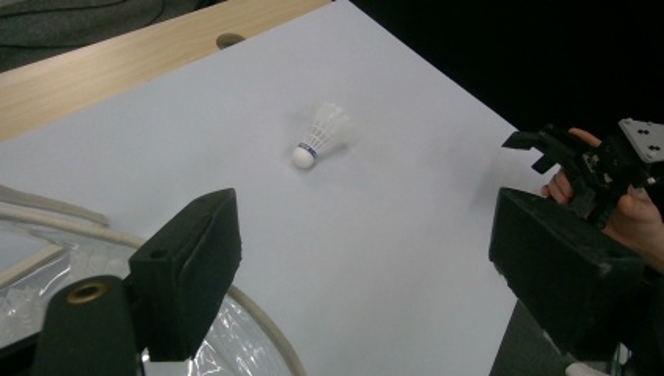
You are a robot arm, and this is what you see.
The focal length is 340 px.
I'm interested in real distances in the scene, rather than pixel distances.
how far the spot at pixel (277,28) from the spot at pixel (638,246)
Tell me briefly. Roughly 569 mm in a straight line.
Give me the direct distance from the spot at pixel (75,99) to the spot at pixel (133,191). Tell me briefly. Just about 142 mm.
the depth at the spot at pixel (75,99)? Tell me briefly. About 370 mm.
The spot at pixel (473,218) is how far from the camera? Tell me briefly. About 452 mm from the camera.
Is distance camera to the spot at pixel (589,201) smaller than 200 mm? No.
How much farther from the camera is the spot at pixel (638,246) than the spot at pixel (133,191)? Tell me briefly. Roughly 97 mm farther from the camera.
From where the camera stands, is the spot at pixel (277,28) or the spot at pixel (213,88) closer? Tell me briefly. The spot at pixel (213,88), it seems.
